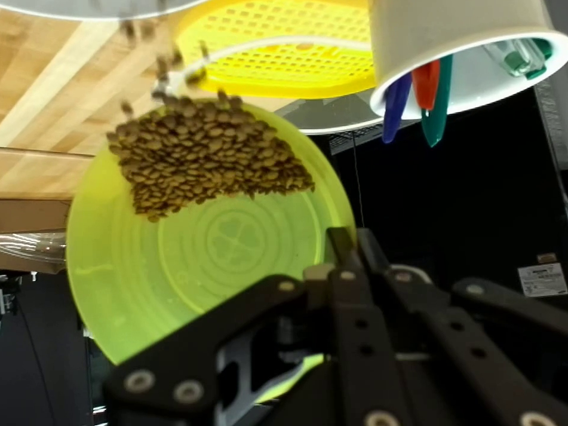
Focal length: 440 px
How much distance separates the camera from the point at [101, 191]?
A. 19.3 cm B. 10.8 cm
A
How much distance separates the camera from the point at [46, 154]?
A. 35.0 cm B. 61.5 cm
B
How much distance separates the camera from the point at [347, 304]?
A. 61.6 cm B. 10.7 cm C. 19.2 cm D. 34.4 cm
B
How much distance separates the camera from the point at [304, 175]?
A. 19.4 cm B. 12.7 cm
A
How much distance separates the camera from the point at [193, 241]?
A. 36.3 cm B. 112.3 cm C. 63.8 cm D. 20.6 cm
D
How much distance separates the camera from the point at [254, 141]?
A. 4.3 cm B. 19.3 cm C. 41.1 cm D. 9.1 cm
B
